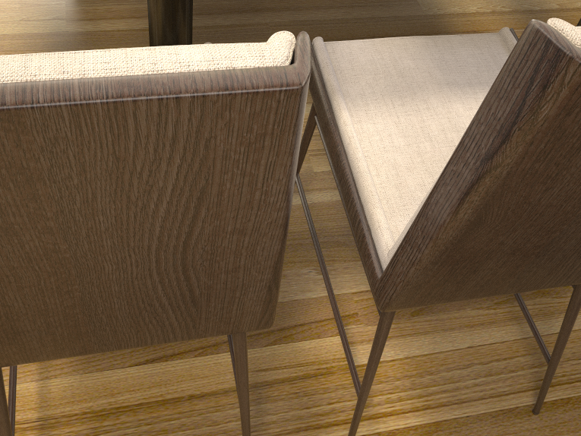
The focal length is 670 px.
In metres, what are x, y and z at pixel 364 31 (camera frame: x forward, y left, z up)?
(1.97, -0.22, 0.55)

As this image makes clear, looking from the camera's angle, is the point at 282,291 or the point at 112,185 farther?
the point at 282,291

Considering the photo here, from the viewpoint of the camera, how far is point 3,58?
461mm

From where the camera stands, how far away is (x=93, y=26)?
1.84 m

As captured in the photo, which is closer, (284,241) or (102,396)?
(284,241)

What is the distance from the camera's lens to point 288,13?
198 cm

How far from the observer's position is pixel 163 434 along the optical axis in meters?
1.22

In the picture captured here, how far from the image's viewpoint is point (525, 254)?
0.87m

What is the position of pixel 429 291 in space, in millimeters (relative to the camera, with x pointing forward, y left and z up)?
(912, -185, -97)

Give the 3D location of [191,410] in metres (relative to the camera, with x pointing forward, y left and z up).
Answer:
(1.25, 0.18, -0.35)

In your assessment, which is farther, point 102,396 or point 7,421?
point 102,396

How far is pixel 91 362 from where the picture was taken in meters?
1.28

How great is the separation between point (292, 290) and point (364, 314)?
16cm

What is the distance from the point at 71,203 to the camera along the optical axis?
55 centimetres

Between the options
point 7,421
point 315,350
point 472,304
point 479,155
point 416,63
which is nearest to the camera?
point 479,155

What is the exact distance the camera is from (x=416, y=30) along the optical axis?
201cm

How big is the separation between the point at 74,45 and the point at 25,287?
4.21ft

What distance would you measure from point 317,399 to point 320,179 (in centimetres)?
53

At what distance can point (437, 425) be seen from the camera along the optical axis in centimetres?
130

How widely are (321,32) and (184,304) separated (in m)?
1.35

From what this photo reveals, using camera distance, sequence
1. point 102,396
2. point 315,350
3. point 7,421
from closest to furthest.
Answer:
1. point 7,421
2. point 102,396
3. point 315,350

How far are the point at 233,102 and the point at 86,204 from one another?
0.17 metres

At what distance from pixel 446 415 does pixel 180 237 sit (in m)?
0.86
